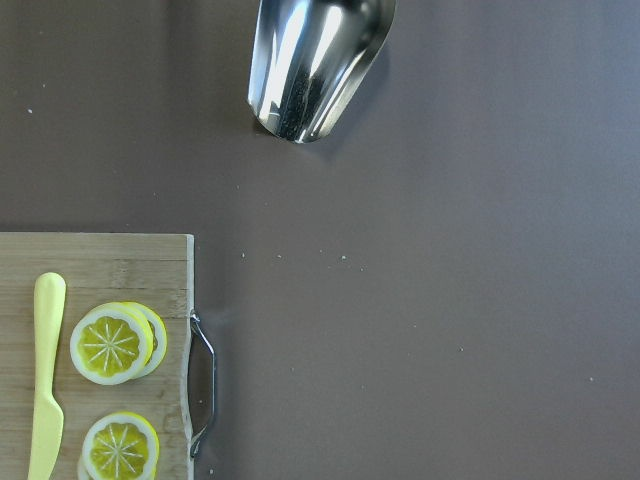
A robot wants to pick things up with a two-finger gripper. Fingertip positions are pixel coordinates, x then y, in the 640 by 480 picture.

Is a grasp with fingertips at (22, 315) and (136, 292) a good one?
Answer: No

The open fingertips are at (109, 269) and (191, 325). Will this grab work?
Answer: No

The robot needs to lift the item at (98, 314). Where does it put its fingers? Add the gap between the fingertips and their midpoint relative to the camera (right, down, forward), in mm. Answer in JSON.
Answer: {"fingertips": [[91, 294], [146, 391]], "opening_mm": 86, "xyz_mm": [-155, 80, 355]}

